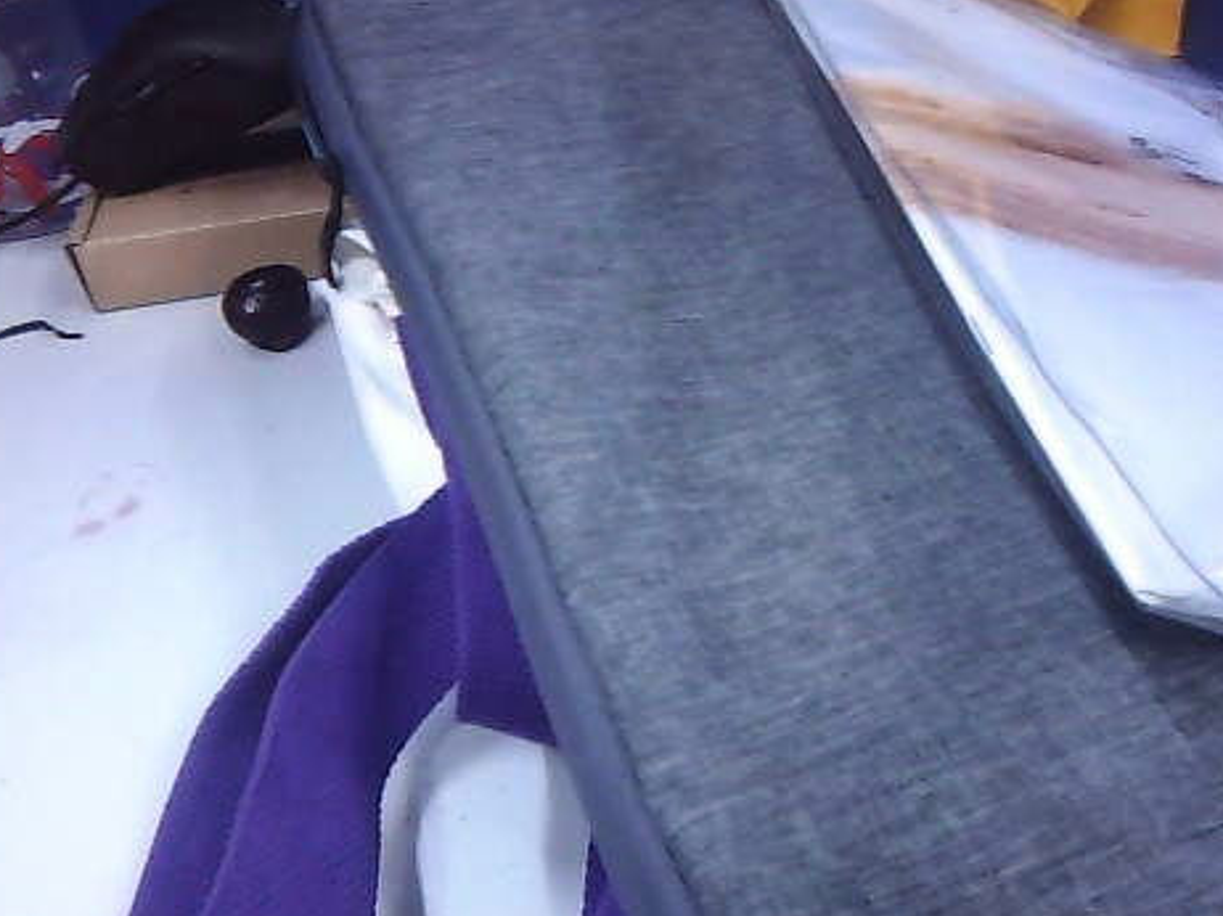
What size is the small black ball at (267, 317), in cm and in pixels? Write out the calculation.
Physical size ≈ 2.8 cm
Edge pixels: (267, 266), (267, 348)
Apparent size = 348 − 266 = 82 px
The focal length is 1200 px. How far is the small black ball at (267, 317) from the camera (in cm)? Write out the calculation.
Distance from the camera = focal length × physical size / apparent size = 1200 × 2.8 / 82 = 41.0 cm
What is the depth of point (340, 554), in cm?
26.8
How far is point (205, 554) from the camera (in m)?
0.34
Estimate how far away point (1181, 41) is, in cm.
47.7
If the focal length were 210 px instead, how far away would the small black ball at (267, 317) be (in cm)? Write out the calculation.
Distance from the camera = focal length × physical size / apparent size = 210 × 2.8 / 82 = 7.2 cm
